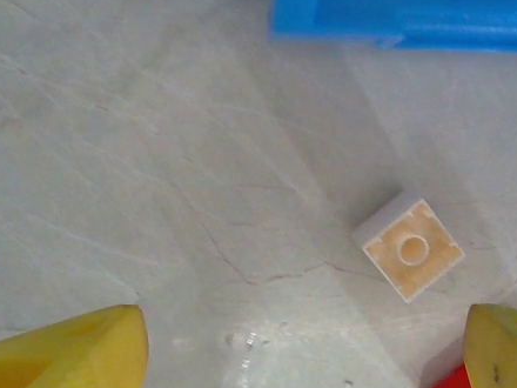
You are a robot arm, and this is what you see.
Query: left or right to line up w/ the diagonally turned cream brick at (411, 248)?
Result: right
Query: Along the approach direction, how far must the gripper still advance to reach the diagonally turned cream brick at (411, 248)? [centimetres]
Result: 8.4 centimetres
